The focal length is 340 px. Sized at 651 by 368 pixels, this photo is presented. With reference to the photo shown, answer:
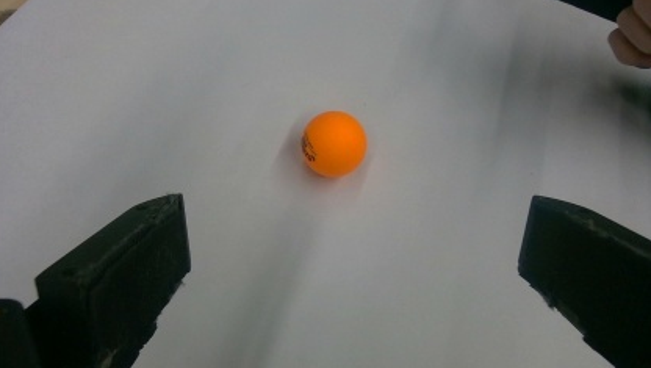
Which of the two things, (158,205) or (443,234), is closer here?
(158,205)

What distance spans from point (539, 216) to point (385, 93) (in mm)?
205

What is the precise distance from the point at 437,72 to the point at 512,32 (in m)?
0.098

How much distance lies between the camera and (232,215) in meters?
0.210

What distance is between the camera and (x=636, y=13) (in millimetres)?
239

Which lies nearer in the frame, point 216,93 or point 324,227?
point 324,227

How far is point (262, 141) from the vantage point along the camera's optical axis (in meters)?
0.231

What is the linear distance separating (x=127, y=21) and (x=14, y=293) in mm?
195

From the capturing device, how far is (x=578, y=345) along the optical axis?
213mm

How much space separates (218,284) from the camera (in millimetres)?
194

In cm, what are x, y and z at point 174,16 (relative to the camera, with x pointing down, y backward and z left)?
(-12.9, -25.9, 11.6)

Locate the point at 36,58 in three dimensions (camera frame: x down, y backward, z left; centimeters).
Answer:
(-8.5, -22.8, 19.6)

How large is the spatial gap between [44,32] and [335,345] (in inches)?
11.34

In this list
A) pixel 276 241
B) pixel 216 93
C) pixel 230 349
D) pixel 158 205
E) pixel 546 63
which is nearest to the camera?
pixel 158 205

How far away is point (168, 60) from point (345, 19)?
0.145 meters

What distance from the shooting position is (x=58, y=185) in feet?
0.658

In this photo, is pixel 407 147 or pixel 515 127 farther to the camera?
pixel 515 127

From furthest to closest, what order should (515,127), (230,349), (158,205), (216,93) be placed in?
(515,127) → (216,93) → (230,349) → (158,205)

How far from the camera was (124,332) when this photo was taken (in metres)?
0.064

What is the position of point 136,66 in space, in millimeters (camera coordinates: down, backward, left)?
(-83, -238, 133)

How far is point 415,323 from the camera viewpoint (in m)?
0.202

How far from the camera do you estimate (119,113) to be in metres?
0.223

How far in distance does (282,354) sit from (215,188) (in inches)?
4.16
